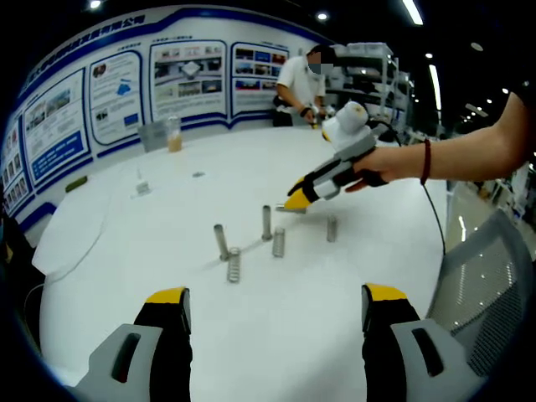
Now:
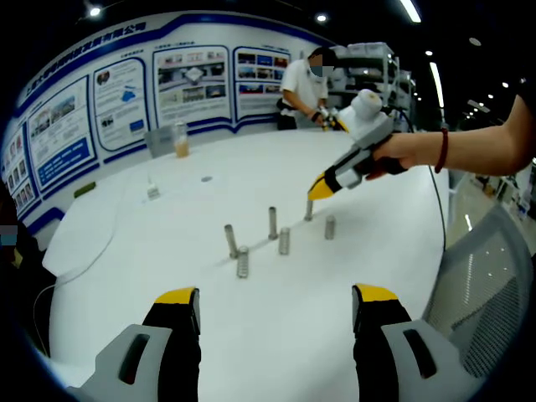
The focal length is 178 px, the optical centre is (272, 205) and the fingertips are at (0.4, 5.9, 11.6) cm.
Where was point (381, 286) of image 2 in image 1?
[391, 285]
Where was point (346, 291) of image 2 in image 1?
[341, 296]
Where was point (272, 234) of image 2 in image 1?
[266, 235]
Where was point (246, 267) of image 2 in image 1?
[237, 270]
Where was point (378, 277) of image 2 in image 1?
[378, 281]
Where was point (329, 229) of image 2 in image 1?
[331, 230]
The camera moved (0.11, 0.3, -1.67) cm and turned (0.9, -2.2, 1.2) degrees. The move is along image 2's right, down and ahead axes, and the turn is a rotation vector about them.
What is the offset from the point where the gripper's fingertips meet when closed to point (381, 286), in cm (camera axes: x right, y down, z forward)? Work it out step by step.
Same point in image 1: (391, 285)
Lens distortion: too large to triangulate
Depth: about 19.8 cm
Right of the camera: about 15.4 cm
Down from the camera: about 11.4 cm
From the fingertips = (right, down, depth) - fingertips = (15.4, 11.4, 19.8) - (0.4, 5.9, 11.6) = (15.0, 5.5, 8.2) cm
Between the fingers? no
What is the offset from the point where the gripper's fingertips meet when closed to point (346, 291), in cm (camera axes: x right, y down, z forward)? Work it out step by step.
Same point in image 1: (341, 296)
Lens distortion: too large to triangulate
Depth: about 20.0 cm
Right of the camera: about 9.7 cm
Down from the camera: about 11.4 cm
From the fingertips = (right, down, depth) - fingertips = (9.7, 11.4, 20.0) - (0.4, 5.9, 11.6) = (9.3, 5.5, 8.4) cm
Between the fingers? no
